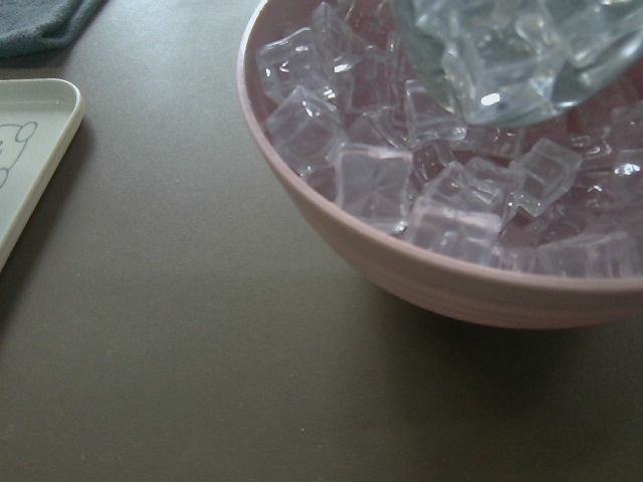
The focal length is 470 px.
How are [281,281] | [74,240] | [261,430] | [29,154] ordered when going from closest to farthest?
[261,430] < [281,281] < [74,240] < [29,154]

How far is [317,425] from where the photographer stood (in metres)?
0.189

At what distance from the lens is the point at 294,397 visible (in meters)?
0.196

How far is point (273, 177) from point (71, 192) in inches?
4.69

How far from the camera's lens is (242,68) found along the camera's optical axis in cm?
15.9

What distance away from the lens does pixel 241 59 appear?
16.1cm

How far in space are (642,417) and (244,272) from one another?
178 mm

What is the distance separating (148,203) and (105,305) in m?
0.063

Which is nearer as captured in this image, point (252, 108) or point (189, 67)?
point (252, 108)

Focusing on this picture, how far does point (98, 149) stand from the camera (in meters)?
0.290

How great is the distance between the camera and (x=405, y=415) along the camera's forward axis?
7.41 inches

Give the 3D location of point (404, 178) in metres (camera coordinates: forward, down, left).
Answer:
(0.154, -0.022, -0.027)

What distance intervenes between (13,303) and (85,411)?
0.075 meters

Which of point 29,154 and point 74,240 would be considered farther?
point 29,154

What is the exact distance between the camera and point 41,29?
13.41 inches

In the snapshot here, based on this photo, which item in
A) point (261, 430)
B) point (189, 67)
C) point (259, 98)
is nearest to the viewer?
point (259, 98)

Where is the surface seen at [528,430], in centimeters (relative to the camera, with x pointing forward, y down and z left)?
(18.0, 7.2, -8.0)

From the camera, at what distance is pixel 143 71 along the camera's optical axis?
329 mm

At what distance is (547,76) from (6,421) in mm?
247

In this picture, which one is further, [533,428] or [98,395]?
[98,395]

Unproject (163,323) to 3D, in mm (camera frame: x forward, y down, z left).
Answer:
(221, 38, 75)

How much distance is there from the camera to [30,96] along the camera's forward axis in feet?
1.039

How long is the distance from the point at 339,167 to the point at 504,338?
111mm
